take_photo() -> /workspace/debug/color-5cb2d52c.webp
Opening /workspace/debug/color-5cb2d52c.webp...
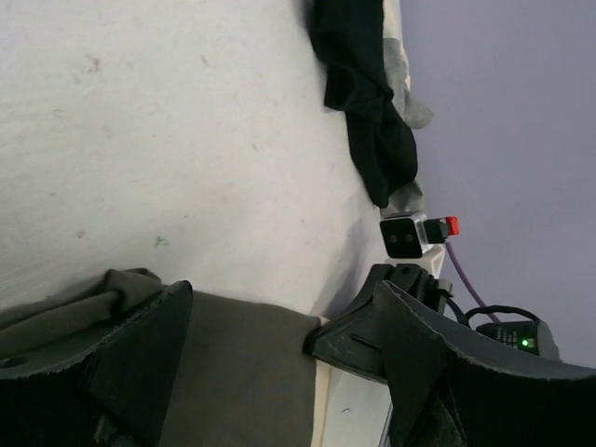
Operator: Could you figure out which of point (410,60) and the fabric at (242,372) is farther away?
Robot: point (410,60)
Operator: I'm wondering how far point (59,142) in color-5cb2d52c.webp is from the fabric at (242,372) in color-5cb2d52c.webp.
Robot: 137 millimetres
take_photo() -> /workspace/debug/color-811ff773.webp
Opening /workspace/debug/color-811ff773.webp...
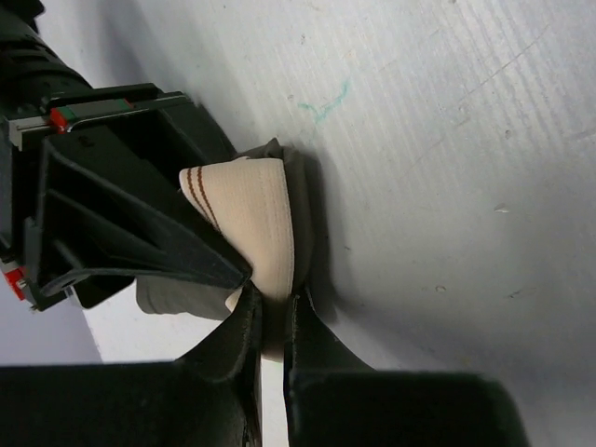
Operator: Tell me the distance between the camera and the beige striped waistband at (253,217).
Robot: 125 millimetres
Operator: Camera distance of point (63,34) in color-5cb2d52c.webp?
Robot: 112 millimetres
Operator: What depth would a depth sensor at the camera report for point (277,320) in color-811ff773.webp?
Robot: 101 millimetres
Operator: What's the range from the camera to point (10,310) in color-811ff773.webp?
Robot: 495 millimetres
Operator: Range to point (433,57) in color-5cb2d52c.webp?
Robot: 623 millimetres
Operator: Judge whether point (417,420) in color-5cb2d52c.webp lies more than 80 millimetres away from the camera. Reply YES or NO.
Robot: YES
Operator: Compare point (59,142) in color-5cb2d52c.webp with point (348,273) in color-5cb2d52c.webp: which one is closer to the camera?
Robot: point (59,142) in color-5cb2d52c.webp
